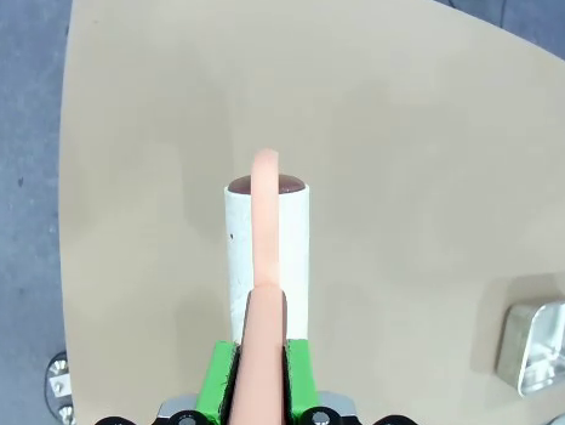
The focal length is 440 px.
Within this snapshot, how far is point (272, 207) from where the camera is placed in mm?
188

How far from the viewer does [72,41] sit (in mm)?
328

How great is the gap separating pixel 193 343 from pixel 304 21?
0.32 m

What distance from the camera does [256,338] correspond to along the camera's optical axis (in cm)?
14.7

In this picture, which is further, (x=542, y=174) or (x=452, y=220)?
(x=542, y=174)

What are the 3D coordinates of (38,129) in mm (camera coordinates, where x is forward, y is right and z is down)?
(1032, -641, -232)

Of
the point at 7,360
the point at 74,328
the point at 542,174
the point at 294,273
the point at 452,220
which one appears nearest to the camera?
the point at 294,273

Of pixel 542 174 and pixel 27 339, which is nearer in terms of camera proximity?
pixel 542 174

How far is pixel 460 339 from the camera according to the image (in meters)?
0.51

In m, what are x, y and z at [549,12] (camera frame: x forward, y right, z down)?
(1.795, 1.361, -1.033)

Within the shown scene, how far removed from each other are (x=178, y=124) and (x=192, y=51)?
2.64 inches

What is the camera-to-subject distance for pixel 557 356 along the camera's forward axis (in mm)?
590

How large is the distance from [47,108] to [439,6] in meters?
0.99

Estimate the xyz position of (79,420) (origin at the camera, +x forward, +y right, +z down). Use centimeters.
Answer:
(34.5, -18.7, 19.0)

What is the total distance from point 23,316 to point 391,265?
1039mm

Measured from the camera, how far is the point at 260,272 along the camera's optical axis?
0.19m

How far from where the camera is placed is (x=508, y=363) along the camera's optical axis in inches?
20.27

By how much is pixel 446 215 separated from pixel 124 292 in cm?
35.2

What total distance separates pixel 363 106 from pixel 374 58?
0.05 m

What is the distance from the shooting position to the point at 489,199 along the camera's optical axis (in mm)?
506

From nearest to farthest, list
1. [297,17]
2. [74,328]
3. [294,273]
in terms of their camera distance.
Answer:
1. [294,273]
2. [74,328]
3. [297,17]

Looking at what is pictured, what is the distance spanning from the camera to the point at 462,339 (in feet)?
1.67

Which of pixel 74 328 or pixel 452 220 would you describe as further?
pixel 452 220
